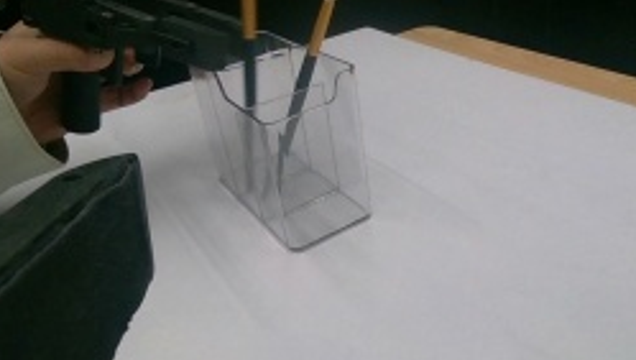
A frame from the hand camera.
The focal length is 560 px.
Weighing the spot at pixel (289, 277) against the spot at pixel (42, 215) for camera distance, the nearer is the spot at pixel (42, 215).
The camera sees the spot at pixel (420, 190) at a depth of 37.3 centimetres.
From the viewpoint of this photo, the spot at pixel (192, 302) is 31.5 centimetres away.
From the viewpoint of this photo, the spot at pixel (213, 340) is 28.8 centimetres away.
